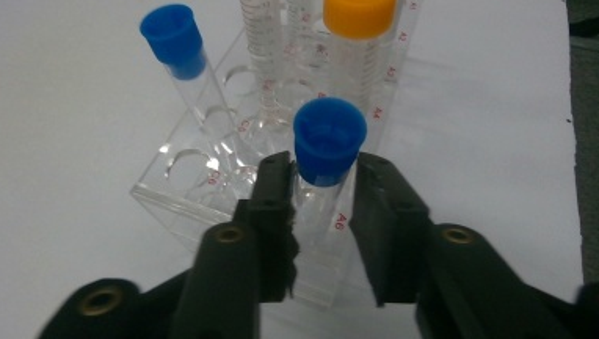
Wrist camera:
> How far from the camera would you say the spot at pixel x=0, y=68 is? Use cm. Format: JSON
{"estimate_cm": 26.2}
> how far the spot at pixel x=0, y=68 from the spot at pixel x=80, y=33
Use cm. Format: JSON
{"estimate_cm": 6.6}
> The spot at pixel x=565, y=153 or the spot at pixel x=196, y=72: which one is farther away from the camera? Format: JSON
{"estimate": "spot at pixel x=565, y=153"}
> Tell me the distance between the spot at pixel x=196, y=72 and the spot at pixel x=134, y=90. Use cm. Format: JSON
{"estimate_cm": 16.3}
> Does the spot at pixel x=80, y=33 appear closer to the camera than the spot at pixel x=372, y=21 in this picture? Format: JSON
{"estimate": false}
> Now determine: the spot at pixel x=303, y=309 or the spot at pixel x=134, y=90, which is farther from the camera? Format: JSON
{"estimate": "spot at pixel x=134, y=90"}
